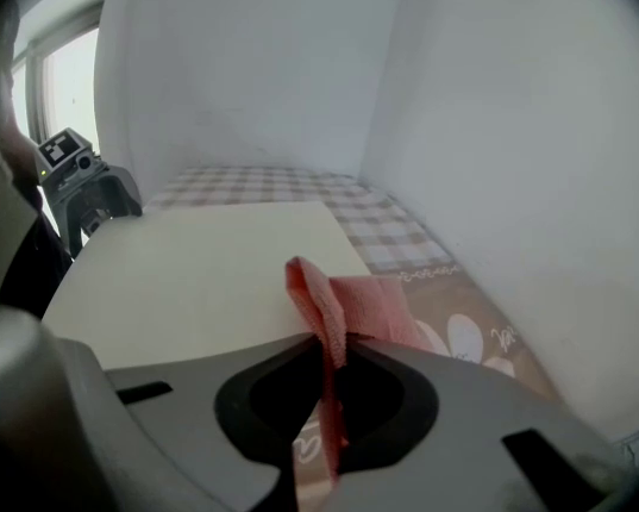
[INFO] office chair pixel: No office chair visible.
[INFO] cloth in view: Yes.
[INFO] point (446,328) range from camera: 196 millimeters.
[INFO] depth reading for point (480,138): 237 millimeters.
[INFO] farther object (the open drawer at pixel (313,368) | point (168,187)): Not in view.
